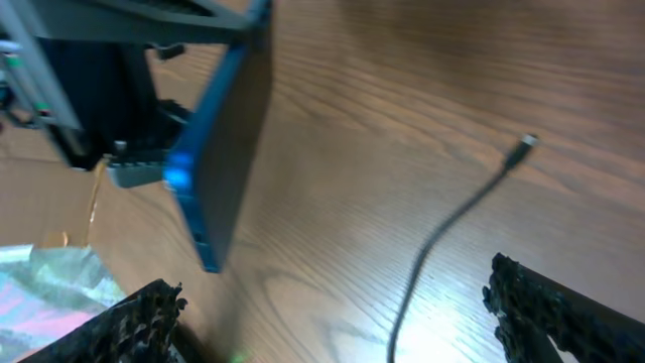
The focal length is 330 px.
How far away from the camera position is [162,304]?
0.283 feet

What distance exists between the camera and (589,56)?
0.237 metres

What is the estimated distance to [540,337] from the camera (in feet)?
0.231

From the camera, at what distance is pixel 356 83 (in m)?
0.358

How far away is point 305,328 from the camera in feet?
1.232

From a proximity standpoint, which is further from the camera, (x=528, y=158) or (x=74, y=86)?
(x=528, y=158)

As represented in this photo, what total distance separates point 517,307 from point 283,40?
425 millimetres

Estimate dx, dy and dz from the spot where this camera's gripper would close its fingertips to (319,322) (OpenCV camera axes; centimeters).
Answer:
(0.1, 12.4, 26.9)

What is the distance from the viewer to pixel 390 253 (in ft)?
1.048

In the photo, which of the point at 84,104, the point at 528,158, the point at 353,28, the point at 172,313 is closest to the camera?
the point at 172,313

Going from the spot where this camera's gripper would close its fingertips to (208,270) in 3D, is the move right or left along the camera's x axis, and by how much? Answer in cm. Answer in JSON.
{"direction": "left", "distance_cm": 4.9}

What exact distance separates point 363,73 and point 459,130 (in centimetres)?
12.3

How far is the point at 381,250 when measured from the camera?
0.326 meters

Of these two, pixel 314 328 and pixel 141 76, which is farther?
pixel 314 328

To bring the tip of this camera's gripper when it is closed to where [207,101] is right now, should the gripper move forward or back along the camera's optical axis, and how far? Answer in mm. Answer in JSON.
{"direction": "forward", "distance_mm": 24}

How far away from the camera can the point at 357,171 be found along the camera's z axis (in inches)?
13.74

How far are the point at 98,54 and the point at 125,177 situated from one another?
0.066m

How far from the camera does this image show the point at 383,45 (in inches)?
13.44

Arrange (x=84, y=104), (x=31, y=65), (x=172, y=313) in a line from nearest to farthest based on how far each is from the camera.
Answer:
(x=172, y=313) < (x=31, y=65) < (x=84, y=104)

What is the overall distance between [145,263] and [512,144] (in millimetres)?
630

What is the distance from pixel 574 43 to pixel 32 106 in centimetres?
34.4

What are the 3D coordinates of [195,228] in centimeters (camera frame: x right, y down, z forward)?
(-4.5, 1.8, 11.9)

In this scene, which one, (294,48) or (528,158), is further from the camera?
(294,48)

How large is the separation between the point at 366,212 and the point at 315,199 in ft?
0.220

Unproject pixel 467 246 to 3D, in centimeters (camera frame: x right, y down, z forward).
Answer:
(12.6, 5.7, 27.8)

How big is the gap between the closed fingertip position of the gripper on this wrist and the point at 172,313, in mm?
41

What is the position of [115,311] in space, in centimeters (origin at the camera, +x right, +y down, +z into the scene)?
(-4.6, 3.0, 7.3)
